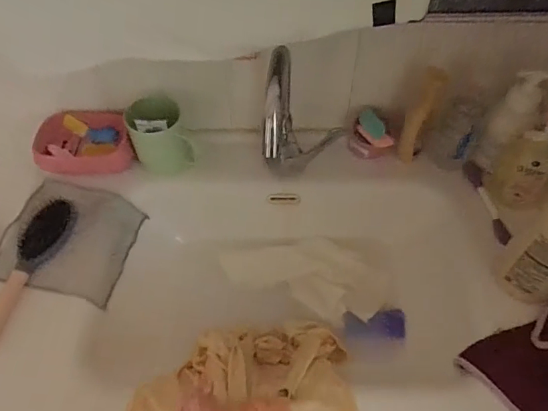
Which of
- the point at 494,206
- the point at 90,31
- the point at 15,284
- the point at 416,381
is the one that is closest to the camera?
the point at 90,31

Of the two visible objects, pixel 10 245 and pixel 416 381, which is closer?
pixel 10 245

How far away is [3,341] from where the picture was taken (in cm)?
57.7

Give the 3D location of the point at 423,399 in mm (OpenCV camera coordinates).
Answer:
(255, 329, 751)

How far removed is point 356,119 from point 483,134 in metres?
0.198

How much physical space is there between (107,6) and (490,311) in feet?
2.240

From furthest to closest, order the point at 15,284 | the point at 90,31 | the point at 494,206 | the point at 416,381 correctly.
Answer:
the point at 416,381, the point at 494,206, the point at 15,284, the point at 90,31

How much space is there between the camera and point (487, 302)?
2.262 ft

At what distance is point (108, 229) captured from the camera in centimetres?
69.0

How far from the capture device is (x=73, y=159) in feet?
2.318

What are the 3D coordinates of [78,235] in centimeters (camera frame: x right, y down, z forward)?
(-28.8, 4.5, 67.3)

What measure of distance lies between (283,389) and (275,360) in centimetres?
12.5

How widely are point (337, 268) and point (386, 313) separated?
0.107m

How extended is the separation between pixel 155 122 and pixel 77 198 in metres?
0.185

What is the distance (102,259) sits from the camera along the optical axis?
66.6 centimetres

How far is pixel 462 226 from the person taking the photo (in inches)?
28.48

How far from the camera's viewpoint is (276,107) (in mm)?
500

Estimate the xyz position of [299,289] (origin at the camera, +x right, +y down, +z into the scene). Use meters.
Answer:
(0.043, 0.139, 0.740)

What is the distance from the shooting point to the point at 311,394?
0.503m

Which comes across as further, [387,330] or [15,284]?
[387,330]

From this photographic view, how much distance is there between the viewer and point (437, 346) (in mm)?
737

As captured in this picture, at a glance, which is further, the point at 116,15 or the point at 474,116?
the point at 474,116

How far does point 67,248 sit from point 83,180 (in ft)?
0.361
